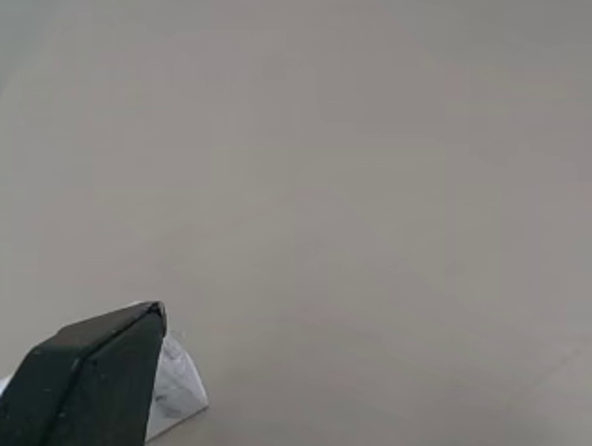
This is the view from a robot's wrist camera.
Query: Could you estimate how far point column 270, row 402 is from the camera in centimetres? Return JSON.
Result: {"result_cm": 18.9}
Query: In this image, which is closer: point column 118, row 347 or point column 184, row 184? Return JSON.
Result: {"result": "point column 118, row 347"}
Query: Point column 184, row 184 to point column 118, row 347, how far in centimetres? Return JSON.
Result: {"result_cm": 17.0}
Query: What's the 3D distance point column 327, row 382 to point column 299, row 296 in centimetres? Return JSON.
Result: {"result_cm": 3.0}
